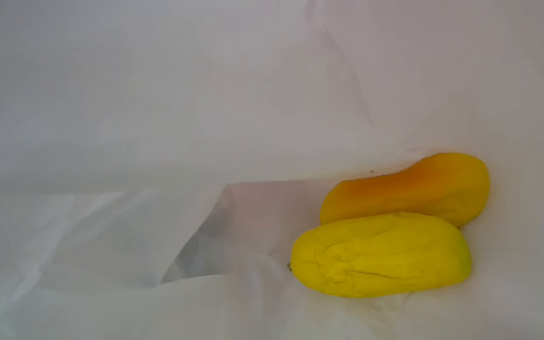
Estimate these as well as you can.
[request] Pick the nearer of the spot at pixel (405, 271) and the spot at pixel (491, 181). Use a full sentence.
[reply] Of the spot at pixel (405, 271) and the spot at pixel (491, 181), the one in front from the camera's view is the spot at pixel (405, 271).
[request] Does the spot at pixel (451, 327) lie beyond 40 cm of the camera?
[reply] No.
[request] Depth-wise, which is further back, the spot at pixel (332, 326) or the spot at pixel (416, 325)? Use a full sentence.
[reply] Out of the spot at pixel (332, 326) and the spot at pixel (416, 325), the one further from the camera is the spot at pixel (332, 326).
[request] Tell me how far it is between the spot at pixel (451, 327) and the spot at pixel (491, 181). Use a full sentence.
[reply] Going straight from the spot at pixel (451, 327) to the spot at pixel (491, 181) covers 11.5 cm.
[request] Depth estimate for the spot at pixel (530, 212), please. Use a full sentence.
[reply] By my estimate, the spot at pixel (530, 212) is 21.5 cm from the camera.
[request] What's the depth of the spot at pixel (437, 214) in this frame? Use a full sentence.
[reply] The distance from the camera to the spot at pixel (437, 214) is 23.3 cm.
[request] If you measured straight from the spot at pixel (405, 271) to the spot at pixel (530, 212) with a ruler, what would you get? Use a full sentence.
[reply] Measured point to point, the spot at pixel (405, 271) and the spot at pixel (530, 212) are 9.5 cm apart.
